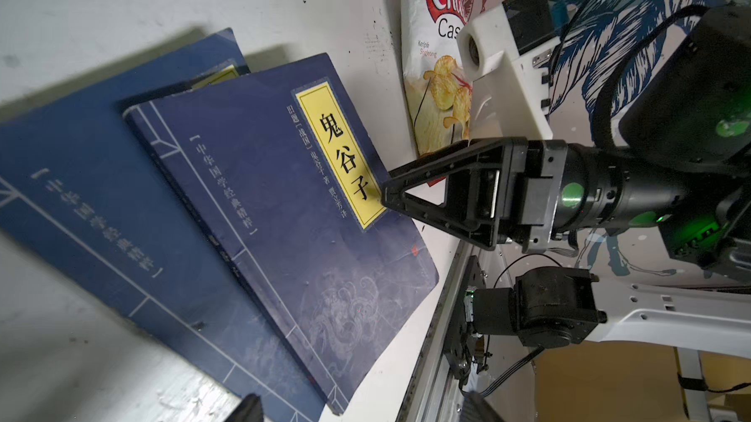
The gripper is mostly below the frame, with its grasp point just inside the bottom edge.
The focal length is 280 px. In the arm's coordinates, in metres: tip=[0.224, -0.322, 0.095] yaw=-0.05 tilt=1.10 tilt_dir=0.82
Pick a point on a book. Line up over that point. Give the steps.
Book: at (260, 147)
Going straight down, the gripper lands at: (236, 383)
Offset right in the picture ≈ -0.010 m (as if seen from straight overhead; perspective puts the point's pixel right of the landing spot)
Offset up in the picture ≈ 0.113 m
Picture right, in the arm's axes = (cos(yaw), sin(yaw)) = (cos(-0.05), sin(-0.05)) = (0.999, -0.050)
Picture up, in the arm's axes = (-sin(yaw), cos(yaw)) = (0.050, 0.999)
Move = offset right × picture right + offset up × picture up = -0.010 × (0.999, -0.050) + 0.113 × (0.050, 0.999) = (-0.004, 0.113) m
Target = tip + move = (0.224, -0.322) + (-0.004, 0.113) = (0.220, -0.209) m
Distance to move = √((-0.004)² + 0.113²) = 0.113 m
Lined up to begin with (within 0.02 m)? 0.113 ≥ 0.02, so no
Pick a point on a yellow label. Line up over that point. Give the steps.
Yellow label: at (316, 99)
Going straight down, the gripper lands at: (236, 383)
Offset right in the picture ≈ 0.020 m
Offset up in the picture ≈ 0.157 m
Picture right, in the arm's axes = (cos(yaw), sin(yaw)) = (cos(-0.05), sin(-0.05)) = (0.999, -0.050)
Picture up, in the arm's axes = (-sin(yaw), cos(yaw)) = (0.050, 0.999)
Move = offset right × picture right + offset up × picture up = 0.020 × (0.999, -0.050) + 0.157 × (0.050, 0.999) = (0.028, 0.156) m
Target = tip + move = (0.224, -0.322) + (0.028, 0.156) = (0.252, -0.166) m
Distance to move = √(0.028² + 0.156²) = 0.158 m
Lined up to begin with (within 0.02 m)? 0.158 ≥ 0.02, so no
